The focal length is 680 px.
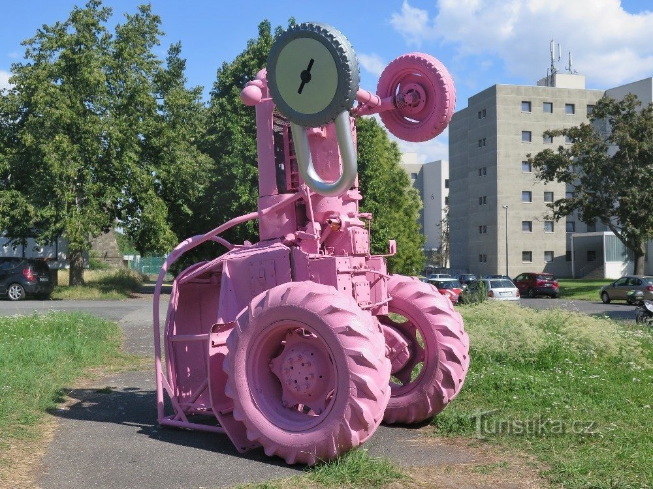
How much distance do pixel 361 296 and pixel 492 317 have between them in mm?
7848

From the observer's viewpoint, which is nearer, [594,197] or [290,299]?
[290,299]

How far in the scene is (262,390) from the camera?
19.0 feet

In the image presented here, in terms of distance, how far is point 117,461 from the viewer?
18.4 feet

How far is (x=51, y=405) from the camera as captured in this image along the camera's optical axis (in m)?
7.64

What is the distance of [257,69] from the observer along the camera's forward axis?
1251 inches

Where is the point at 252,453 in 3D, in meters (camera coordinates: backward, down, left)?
(-5.88, 1.81, 0.64)

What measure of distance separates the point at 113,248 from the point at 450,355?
5194 cm

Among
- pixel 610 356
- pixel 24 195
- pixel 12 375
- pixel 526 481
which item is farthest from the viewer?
pixel 24 195

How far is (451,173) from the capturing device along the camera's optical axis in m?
74.2

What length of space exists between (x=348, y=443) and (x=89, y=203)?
1048 inches

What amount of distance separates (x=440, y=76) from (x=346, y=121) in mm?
2141

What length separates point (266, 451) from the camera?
18.2 ft

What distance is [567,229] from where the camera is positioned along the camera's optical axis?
6669 cm

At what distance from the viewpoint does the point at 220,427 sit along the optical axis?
255 inches

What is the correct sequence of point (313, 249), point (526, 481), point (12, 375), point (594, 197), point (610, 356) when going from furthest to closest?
point (594, 197)
point (610, 356)
point (12, 375)
point (313, 249)
point (526, 481)

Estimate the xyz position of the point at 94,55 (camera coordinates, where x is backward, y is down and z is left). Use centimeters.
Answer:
(-2944, -821, 1004)

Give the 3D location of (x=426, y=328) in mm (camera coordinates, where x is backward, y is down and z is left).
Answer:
(-6820, 841, -998)

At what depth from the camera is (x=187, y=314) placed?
7.53 meters

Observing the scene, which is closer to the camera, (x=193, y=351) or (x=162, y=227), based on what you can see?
(x=193, y=351)

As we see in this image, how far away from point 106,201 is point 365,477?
2761 centimetres

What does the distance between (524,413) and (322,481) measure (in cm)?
287

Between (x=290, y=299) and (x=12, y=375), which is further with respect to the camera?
(x=12, y=375)
